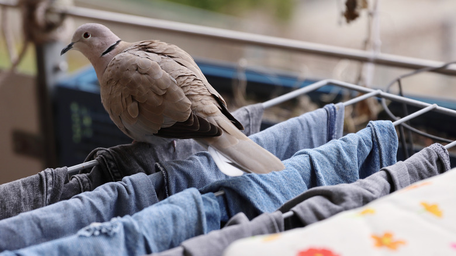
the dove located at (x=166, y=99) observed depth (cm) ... 76.4
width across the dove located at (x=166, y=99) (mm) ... 108
